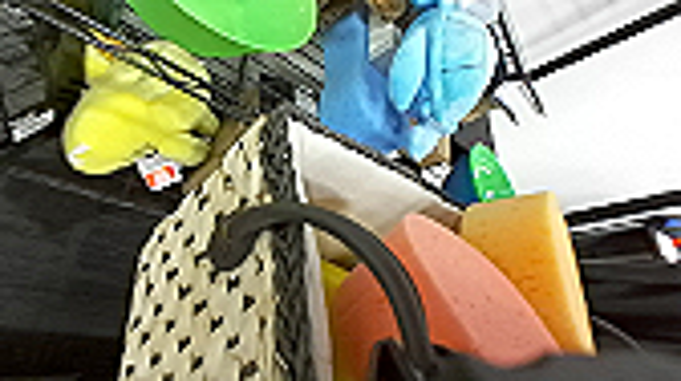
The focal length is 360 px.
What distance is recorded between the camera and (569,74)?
88.8 centimetres

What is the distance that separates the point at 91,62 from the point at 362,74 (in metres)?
0.416

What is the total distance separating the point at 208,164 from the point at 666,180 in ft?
4.945

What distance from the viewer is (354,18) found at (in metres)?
0.476

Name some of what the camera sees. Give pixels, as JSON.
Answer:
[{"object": "cream woven basket", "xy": [216, 293]}]

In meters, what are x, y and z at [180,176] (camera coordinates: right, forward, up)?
(-0.290, 0.679, 0.045)

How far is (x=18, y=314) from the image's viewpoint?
25.39 inches

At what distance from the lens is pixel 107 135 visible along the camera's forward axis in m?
0.540

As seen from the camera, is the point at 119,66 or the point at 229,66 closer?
the point at 119,66

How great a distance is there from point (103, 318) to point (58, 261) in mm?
141

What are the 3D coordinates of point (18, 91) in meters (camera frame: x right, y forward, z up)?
(-0.396, 0.451, 0.137)

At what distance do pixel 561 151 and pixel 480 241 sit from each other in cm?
100.5

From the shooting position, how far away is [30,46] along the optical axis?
431 millimetres

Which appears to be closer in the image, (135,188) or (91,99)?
(91,99)

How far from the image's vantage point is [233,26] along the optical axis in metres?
0.393

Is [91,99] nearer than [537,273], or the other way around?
[537,273]

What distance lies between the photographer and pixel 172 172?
2.211 feet

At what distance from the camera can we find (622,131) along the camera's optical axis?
103.8cm
